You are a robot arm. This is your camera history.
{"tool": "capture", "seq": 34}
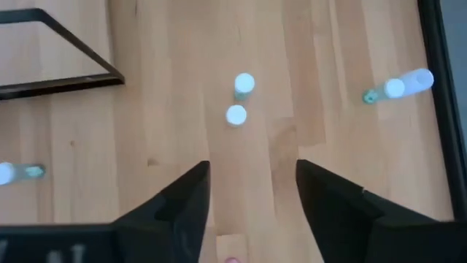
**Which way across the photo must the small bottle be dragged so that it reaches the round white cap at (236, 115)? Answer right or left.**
Right

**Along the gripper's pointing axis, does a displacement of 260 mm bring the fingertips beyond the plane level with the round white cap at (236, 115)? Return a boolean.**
True

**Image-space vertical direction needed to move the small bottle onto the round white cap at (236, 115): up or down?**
Up

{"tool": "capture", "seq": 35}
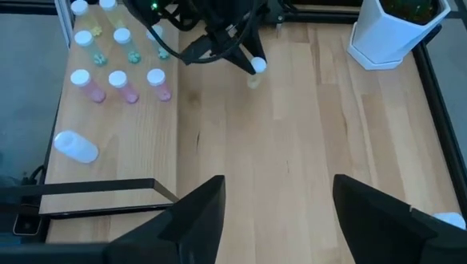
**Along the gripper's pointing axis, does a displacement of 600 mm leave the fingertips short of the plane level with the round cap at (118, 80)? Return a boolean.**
False

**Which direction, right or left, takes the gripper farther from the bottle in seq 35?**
Right

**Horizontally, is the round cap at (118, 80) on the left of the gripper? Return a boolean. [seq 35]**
True

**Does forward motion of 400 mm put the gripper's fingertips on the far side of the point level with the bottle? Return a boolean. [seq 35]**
True

